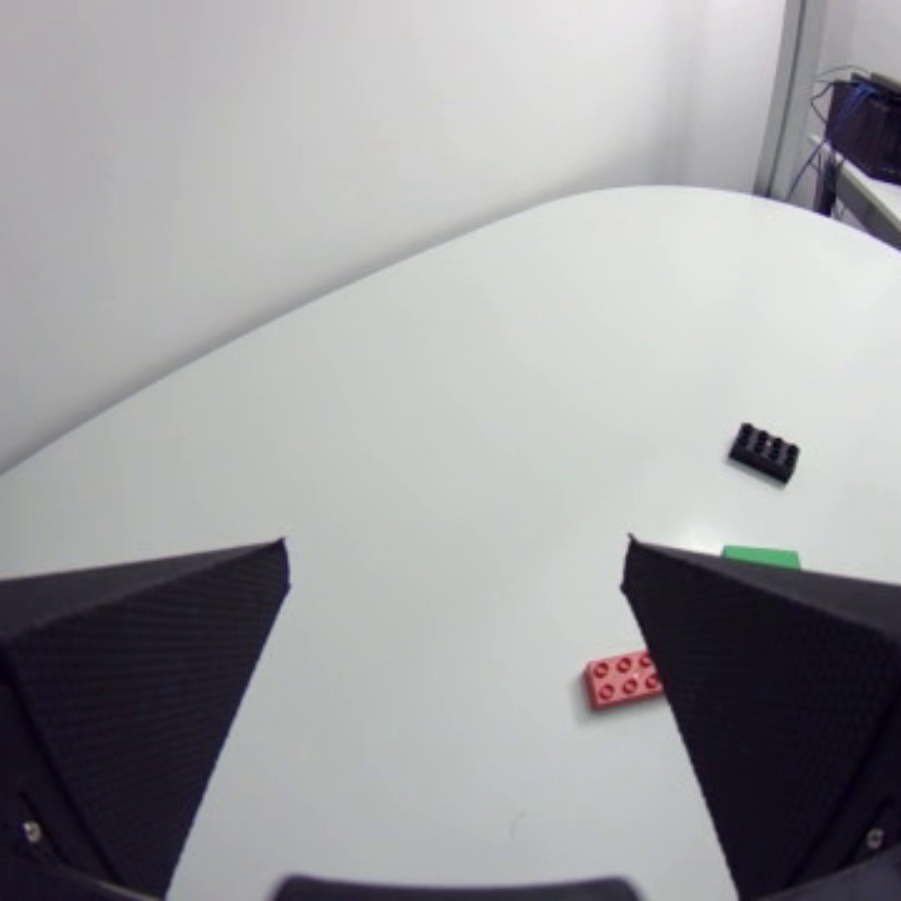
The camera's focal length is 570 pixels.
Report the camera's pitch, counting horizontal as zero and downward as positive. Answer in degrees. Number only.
49
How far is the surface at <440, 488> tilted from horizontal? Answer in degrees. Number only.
0
